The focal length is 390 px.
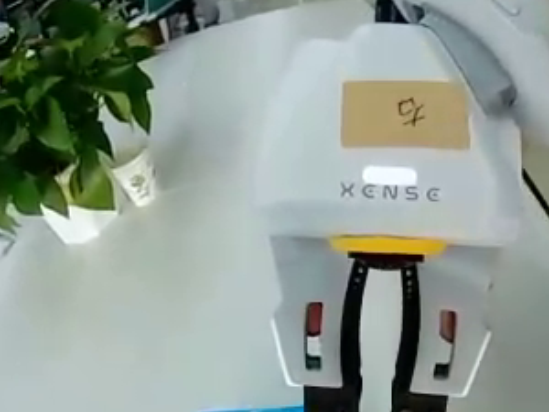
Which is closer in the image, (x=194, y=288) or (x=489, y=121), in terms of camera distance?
(x=489, y=121)

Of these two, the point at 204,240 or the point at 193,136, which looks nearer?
the point at 204,240

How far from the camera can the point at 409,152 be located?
0.231 feet

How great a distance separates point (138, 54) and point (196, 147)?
0.773 feet

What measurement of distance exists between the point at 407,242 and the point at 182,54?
1.358 m

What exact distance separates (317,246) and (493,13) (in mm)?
97

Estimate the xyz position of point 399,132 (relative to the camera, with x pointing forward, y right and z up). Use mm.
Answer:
(72, 24, 15)

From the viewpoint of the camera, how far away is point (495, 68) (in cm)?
7.2

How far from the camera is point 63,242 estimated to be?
584mm

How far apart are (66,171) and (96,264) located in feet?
0.457

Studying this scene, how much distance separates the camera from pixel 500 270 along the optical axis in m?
0.330

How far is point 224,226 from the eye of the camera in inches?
19.17

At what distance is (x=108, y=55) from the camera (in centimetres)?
43.1

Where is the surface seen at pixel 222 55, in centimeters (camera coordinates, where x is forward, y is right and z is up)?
(109.2, -17.2, 44.7)

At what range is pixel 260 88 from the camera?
802 millimetres

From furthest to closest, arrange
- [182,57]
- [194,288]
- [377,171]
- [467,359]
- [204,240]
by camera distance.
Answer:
[182,57], [204,240], [194,288], [467,359], [377,171]

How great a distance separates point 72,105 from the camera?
420 mm

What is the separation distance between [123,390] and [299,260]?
311mm

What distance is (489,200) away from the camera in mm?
68

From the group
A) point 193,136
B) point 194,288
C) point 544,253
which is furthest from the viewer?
point 193,136

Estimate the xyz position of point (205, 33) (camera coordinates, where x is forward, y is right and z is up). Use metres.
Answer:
(1.434, -0.304, 0.689)

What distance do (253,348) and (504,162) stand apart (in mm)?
314

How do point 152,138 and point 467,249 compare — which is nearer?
point 467,249
